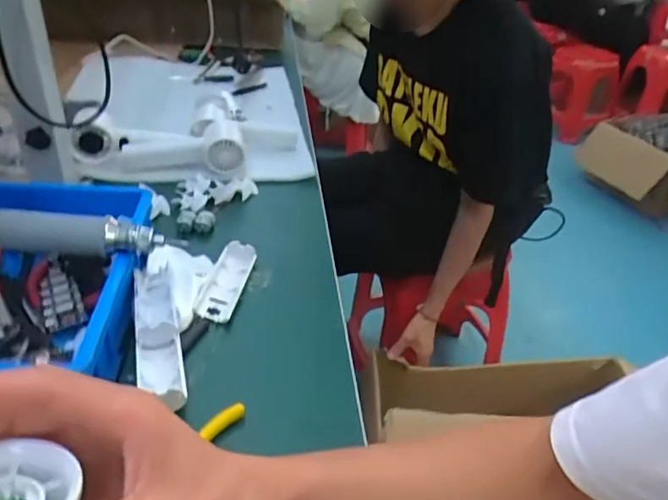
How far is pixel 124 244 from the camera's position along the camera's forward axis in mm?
455

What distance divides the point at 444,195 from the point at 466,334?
0.630 m

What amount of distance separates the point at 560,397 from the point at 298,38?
1.210 m

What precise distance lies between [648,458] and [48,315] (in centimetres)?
42.4

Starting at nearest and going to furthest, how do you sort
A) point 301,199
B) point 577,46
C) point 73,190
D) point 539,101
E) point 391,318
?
1. point 73,190
2. point 301,199
3. point 539,101
4. point 391,318
5. point 577,46

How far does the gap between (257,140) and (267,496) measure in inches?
22.58

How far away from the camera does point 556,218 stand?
1.219 m

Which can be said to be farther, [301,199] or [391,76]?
[391,76]

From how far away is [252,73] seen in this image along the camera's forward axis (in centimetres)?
103.8

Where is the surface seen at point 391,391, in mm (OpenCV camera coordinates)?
(114, 278, 1064)

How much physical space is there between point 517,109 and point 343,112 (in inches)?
52.60

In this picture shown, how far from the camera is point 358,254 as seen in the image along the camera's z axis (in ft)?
3.810

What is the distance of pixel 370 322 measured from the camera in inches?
56.85

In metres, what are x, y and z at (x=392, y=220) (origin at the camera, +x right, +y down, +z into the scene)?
(0.121, -0.062, 1.111)

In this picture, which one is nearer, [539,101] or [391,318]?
[539,101]

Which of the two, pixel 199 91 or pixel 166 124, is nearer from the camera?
pixel 199 91

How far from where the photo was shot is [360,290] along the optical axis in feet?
4.731

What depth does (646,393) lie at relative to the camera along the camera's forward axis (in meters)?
0.295

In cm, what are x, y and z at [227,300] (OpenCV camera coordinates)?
(-10.2, 4.8, 51.9)

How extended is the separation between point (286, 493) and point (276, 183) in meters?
0.506

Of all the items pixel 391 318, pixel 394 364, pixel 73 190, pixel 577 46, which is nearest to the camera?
pixel 73 190

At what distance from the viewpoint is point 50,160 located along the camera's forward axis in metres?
0.593

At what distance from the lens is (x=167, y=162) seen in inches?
28.53
